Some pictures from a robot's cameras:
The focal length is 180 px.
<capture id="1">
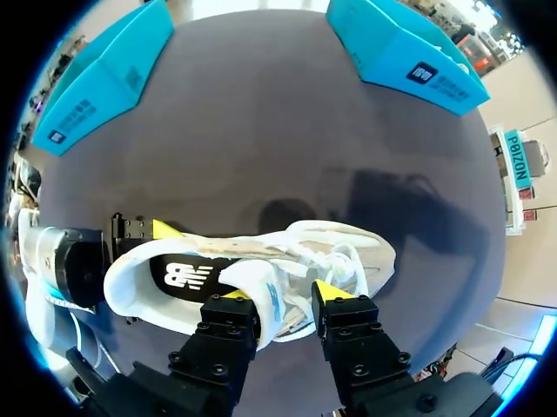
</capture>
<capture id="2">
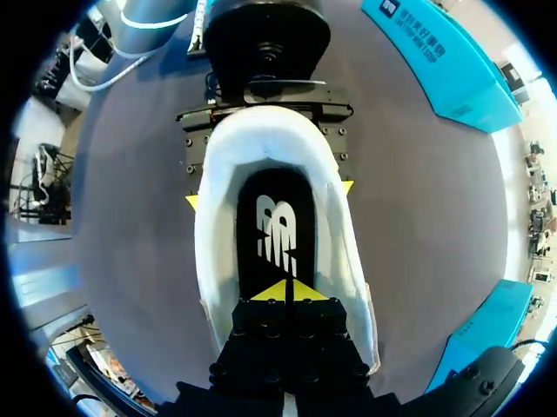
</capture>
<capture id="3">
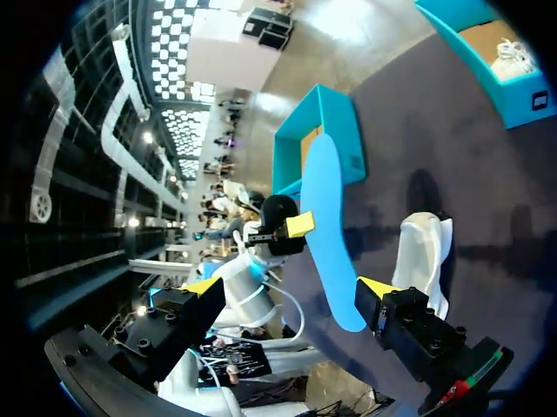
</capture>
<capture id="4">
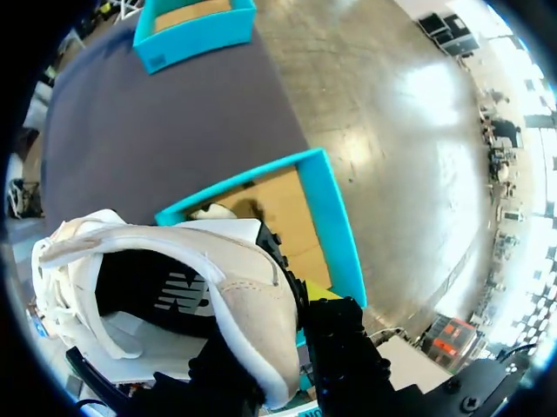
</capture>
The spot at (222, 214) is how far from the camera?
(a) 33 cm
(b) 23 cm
a

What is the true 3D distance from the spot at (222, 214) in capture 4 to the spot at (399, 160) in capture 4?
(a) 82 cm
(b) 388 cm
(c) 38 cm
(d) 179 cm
d

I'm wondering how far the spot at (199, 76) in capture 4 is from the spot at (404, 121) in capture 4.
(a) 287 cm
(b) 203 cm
b

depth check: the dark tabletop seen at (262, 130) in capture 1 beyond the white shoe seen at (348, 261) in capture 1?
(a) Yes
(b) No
a

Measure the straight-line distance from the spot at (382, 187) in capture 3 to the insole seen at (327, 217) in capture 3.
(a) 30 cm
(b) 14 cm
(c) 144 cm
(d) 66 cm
a

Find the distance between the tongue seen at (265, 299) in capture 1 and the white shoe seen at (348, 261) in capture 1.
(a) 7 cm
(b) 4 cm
a

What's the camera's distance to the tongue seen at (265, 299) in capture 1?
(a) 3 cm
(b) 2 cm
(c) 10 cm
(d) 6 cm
c

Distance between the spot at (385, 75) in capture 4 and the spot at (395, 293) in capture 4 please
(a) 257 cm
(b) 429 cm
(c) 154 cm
a

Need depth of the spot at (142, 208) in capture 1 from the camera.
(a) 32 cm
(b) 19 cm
b

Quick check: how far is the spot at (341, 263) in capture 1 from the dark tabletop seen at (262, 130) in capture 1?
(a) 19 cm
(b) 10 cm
a

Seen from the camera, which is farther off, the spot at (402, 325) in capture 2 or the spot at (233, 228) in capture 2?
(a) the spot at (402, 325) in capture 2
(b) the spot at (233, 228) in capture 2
a

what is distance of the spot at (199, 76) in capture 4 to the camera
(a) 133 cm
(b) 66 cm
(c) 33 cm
c

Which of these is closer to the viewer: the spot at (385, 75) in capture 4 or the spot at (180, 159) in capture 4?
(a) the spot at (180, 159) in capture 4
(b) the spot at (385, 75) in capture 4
a

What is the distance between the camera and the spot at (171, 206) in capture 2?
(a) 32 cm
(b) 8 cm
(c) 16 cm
c

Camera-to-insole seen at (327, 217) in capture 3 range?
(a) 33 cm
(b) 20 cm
b

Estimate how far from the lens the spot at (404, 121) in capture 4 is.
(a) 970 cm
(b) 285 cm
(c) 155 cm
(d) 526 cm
c

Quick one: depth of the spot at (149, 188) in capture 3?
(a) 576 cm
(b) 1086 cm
a

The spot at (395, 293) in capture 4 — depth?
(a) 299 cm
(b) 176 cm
b

